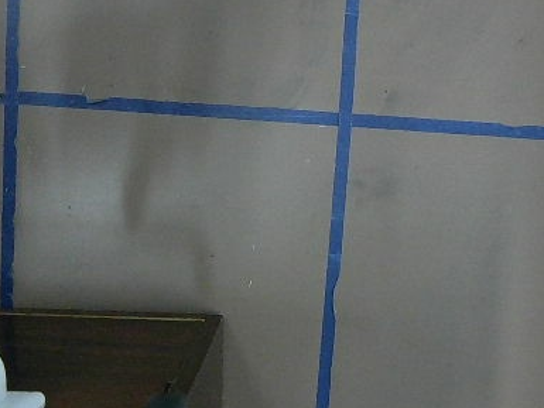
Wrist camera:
- What distance is there between the surface at x=41, y=137 and the surface at x=520, y=230?
A. 154 mm
B. 362 mm
C. 236 mm
D. 556 mm
- B
- Check whether the distance from the camera to the surface at x=441, y=315 exceeds 220 mm.
A. No
B. Yes
- B
- Looking at this photo, what's the depth of the surface at x=41, y=137?
A. 57 mm
B. 117 mm
C. 496 mm
D. 241 mm
- C
- How much distance separates the camera from the surface at x=91, y=154?
A. 496 mm
B. 1045 mm
- A
- 650 mm — is the surface at x=257, y=85 closer than that to the camera?
A. Yes
B. No
- A
- Depth estimate for the surface at x=520, y=230, please.
A. 483 mm
B. 234 mm
- A
